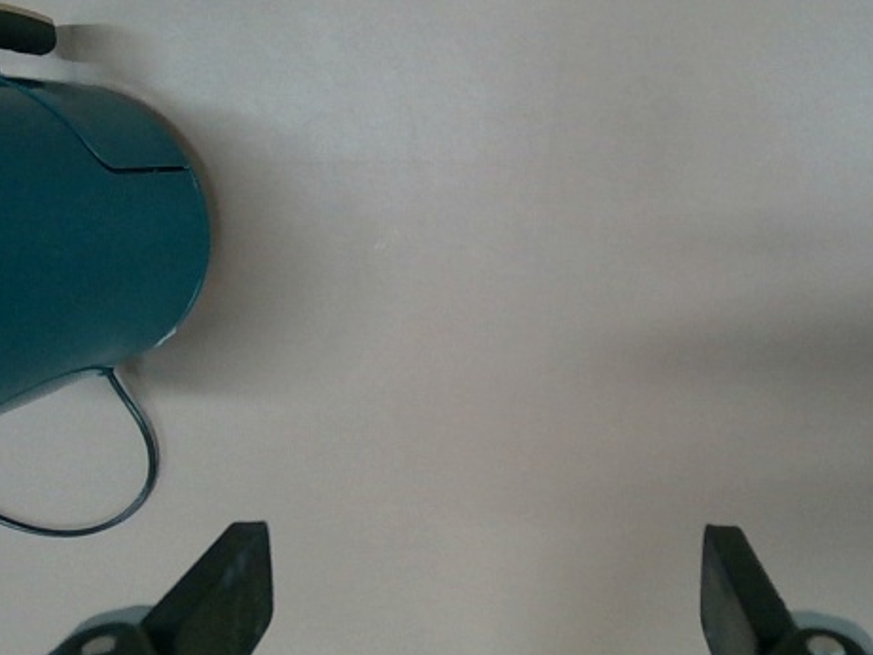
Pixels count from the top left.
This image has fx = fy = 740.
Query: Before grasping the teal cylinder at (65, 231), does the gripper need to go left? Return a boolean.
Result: true
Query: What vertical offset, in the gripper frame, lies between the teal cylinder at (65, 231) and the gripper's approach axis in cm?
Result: up: 7.6 cm
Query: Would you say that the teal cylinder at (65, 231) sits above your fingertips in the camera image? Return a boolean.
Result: true
